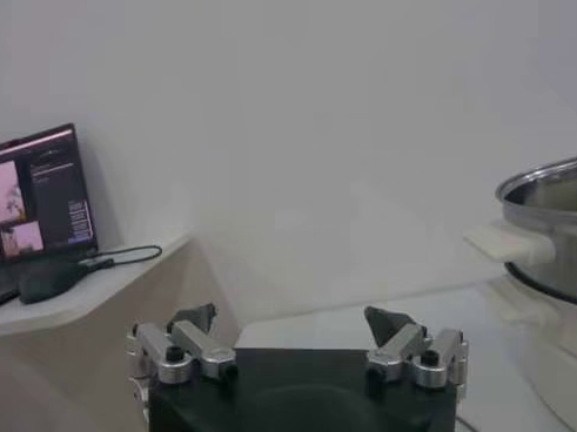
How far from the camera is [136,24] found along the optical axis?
0.722 meters

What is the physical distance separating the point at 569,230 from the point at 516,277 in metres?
0.092

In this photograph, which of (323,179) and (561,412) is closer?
(561,412)

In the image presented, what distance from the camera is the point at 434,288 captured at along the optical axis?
2.348 ft

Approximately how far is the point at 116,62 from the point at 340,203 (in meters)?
0.512

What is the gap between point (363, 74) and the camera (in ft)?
2.217

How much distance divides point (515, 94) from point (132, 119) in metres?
0.694

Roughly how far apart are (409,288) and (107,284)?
51.6 cm

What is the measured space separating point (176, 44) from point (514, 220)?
63.8 cm

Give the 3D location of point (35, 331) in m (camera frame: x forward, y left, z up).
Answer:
(0.884, 0.596, -0.272)

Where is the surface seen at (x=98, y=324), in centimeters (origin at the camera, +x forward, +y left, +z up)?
(85.0, 42.8, -24.4)

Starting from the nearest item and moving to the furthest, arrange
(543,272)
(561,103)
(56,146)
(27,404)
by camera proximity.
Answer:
(543,272) < (561,103) < (56,146) < (27,404)

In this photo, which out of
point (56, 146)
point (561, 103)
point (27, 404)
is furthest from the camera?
point (27, 404)

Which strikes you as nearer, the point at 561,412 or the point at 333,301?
the point at 561,412

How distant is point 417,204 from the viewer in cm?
69.8

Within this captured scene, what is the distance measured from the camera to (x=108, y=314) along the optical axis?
84.2 cm

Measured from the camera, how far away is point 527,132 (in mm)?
652

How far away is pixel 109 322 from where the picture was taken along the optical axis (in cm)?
84.5

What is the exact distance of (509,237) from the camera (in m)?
0.346

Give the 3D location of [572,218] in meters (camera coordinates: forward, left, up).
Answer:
(0.293, -0.212, -0.002)

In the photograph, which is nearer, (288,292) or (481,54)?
(481,54)

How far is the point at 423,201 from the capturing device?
2.280 feet

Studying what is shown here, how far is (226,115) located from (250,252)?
268mm
